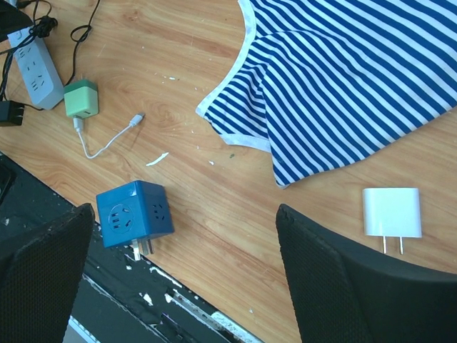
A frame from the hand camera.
<question>If the picture were flipped upside down, would the white power strip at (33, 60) be below the black plug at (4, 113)?</question>
<answer>Yes</answer>
<question>To crop the black plug out of the photo while keeping the white power strip, which edge should you trim from: top or bottom?</question>
<answer>Bottom</answer>
